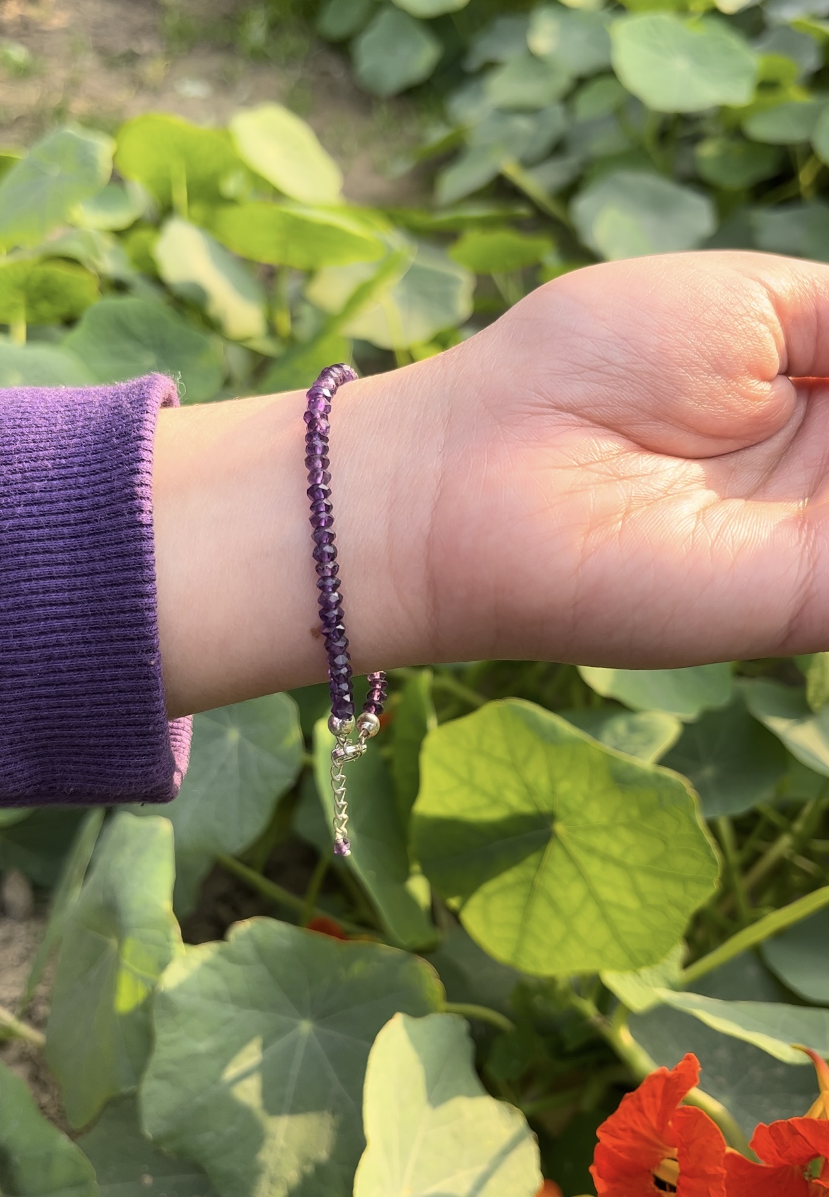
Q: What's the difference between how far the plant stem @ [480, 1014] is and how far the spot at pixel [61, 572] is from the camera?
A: 1.9 in
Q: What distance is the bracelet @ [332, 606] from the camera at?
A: 11.5 in
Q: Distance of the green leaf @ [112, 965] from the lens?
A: 12.4 in
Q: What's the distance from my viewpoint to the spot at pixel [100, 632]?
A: 11.1 in
